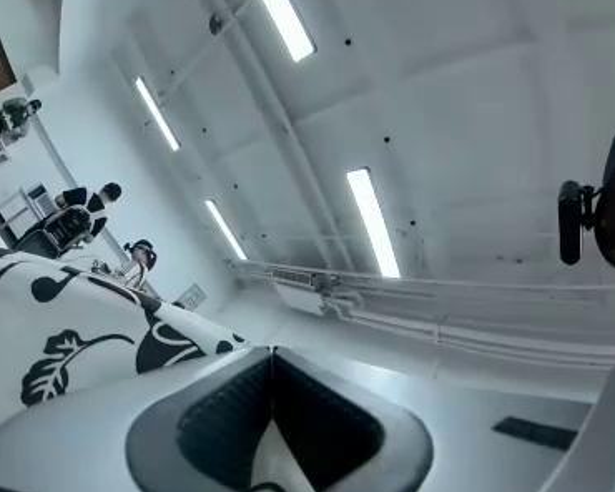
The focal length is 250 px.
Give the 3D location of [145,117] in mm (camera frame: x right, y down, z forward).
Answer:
(-2991, -2413, 3738)

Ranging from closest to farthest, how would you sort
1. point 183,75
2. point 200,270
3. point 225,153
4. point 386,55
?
point 386,55 < point 183,75 < point 225,153 < point 200,270

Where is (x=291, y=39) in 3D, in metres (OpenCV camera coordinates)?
(-0.069, -1.503, 1.491)

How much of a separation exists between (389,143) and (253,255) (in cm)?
322.7

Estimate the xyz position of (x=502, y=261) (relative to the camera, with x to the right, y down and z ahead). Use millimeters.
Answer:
(2386, 226, 2761)

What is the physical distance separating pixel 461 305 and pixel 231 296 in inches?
178.22

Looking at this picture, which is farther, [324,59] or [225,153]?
[225,153]

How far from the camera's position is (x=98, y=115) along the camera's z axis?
3.26 meters

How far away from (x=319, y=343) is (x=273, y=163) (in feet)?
9.09

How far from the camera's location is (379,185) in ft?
9.77

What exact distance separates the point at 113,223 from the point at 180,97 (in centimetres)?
255.1

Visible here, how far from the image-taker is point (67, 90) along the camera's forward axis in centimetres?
274.0

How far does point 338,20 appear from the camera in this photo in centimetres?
195.1

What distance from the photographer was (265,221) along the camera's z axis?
4.35 meters

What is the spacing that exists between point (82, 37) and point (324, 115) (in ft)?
12.98

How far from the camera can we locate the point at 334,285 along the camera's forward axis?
3883 mm

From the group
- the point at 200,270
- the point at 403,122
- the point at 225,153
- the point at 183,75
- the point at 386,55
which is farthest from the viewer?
the point at 200,270

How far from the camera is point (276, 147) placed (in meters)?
2.92

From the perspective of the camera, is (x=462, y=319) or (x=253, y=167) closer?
(x=462, y=319)

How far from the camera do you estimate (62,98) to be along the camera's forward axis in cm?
271.0

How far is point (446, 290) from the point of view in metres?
3.13

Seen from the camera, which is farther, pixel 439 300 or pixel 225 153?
pixel 225 153

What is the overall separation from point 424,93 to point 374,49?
0.65 metres
